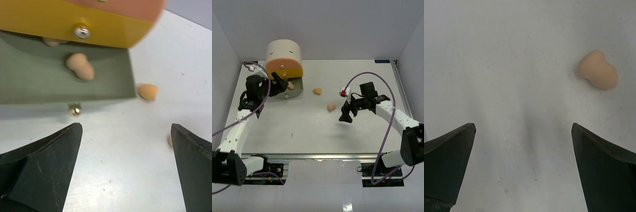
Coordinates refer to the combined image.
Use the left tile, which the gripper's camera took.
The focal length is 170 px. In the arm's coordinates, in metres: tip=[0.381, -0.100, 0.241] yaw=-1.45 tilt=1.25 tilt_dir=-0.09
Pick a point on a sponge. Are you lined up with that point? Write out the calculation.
Sponge: at (81, 66)
Spot straight below the gripper: (68, 145)
Gap right in the picture ~ -0.005 m, after correcting for the viewing angle (in raw pixels, the point is right of the landing spot)
Gap up in the picture ~ 0.141 m
Picture right, in the arm's axes = (cos(yaw), sin(yaw)) = (cos(-1.45), sin(-1.45)) = (0.121, -0.993)
Picture up, in the arm's axes = (-sin(yaw), cos(yaw)) = (0.993, 0.121)
Move = gap right * picture right + gap up * picture up = -0.005 * (0.121, -0.993) + 0.141 * (0.993, 0.121) = (0.139, 0.022) m
Target = tip + move = (0.381, -0.100) + (0.139, 0.022) = (0.520, -0.078) m
Distance to move = sqrt(0.139**2 + 0.022**2) = 0.141 m
Lined up (within 0.02 m)? 0.141 >= 0.02, so no
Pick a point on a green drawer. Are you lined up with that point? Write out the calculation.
Green drawer: at (29, 85)
Spot straight below the gripper: (68, 145)
Gap right in the picture ~ -0.082 m
Gap up in the picture ~ 0.093 m
Picture right, in the arm's axes = (cos(yaw), sin(yaw)) = (cos(-1.45), sin(-1.45)) = (0.121, -0.993)
Picture up, in the arm's axes = (-sin(yaw), cos(yaw)) = (0.993, 0.121)
Move = gap right * picture right + gap up * picture up = -0.082 * (0.121, -0.993) + 0.093 * (0.993, 0.121) = (0.082, 0.093) m
Target = tip + move = (0.381, -0.100) + (0.082, 0.093) = (0.463, -0.007) m
Distance to move = sqrt(0.082**2 + 0.093**2) = 0.124 m
Lined up (within 0.02 m)? 0.124 >= 0.02, so no
